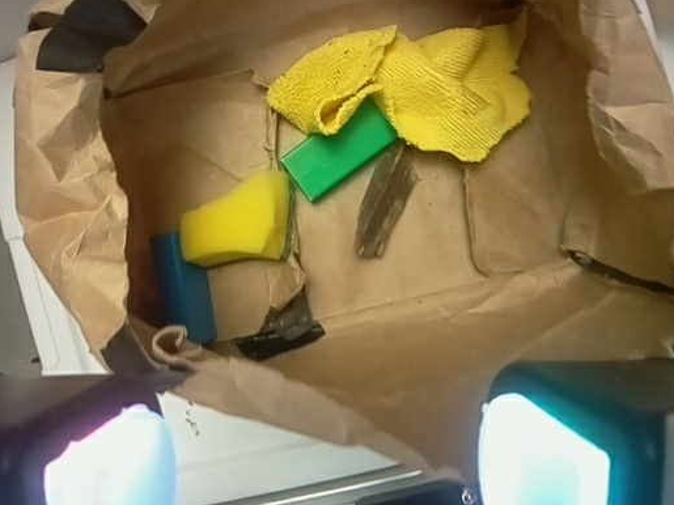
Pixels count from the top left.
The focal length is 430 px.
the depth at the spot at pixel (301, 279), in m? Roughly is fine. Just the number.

0.24

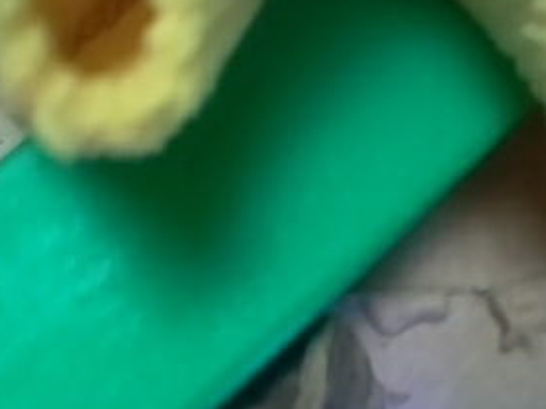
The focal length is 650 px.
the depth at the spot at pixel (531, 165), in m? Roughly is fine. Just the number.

0.07

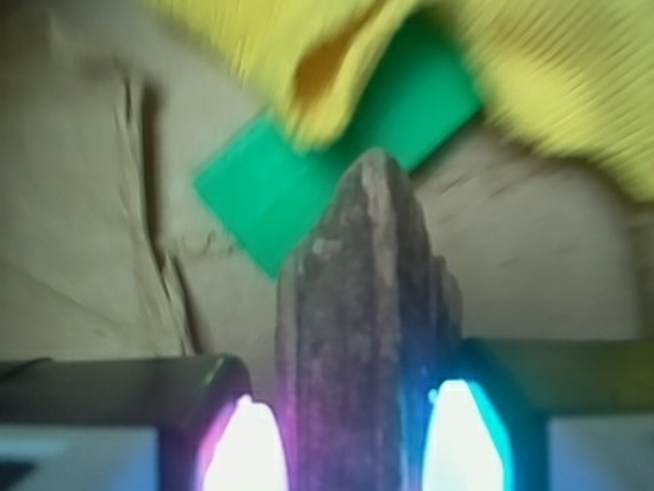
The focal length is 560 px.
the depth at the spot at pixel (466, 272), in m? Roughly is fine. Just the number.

0.13

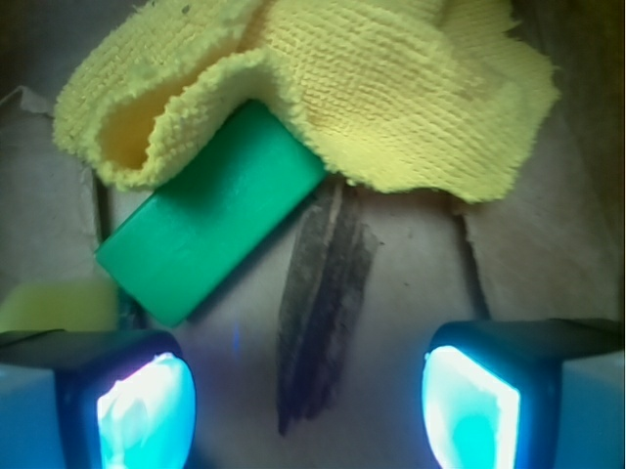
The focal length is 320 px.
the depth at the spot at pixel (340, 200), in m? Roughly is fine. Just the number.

0.09

